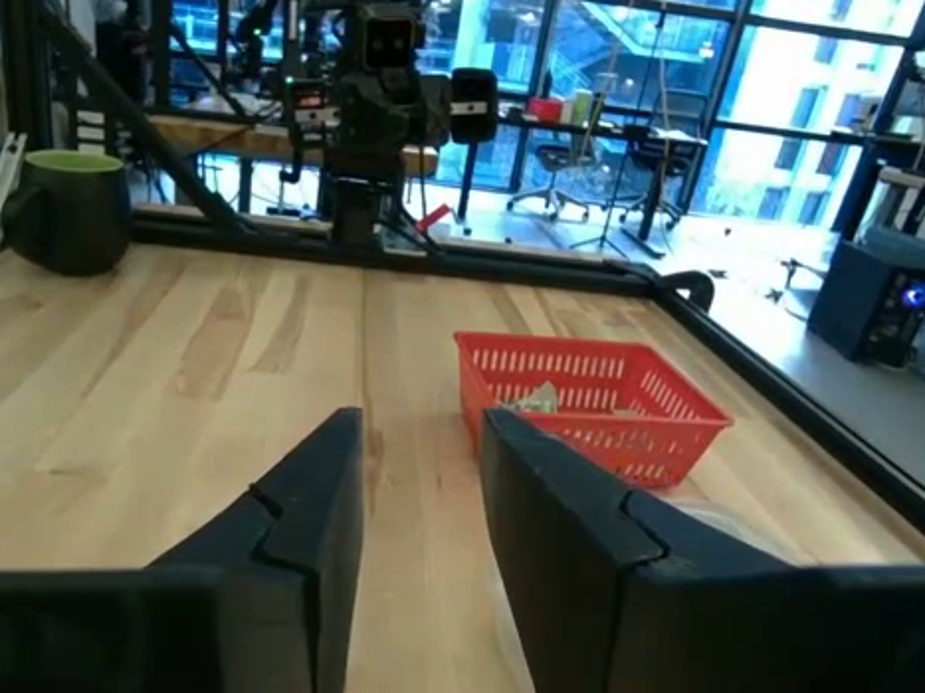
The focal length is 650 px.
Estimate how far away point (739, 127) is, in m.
3.872
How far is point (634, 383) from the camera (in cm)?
47.4
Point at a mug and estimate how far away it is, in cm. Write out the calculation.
Location: (68, 206)
Endpoints: (66, 151), (66, 274)
Size in pixels = 274 − 151 = 123 px
Physical size ≈ 11.4 cm
Depth = focal length × physical size / size in pixels = 650 × 11.4 / 123 = 60.2 cm
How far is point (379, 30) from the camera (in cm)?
54.9
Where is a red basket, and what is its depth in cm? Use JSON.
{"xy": [640, 422], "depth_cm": 37.2}
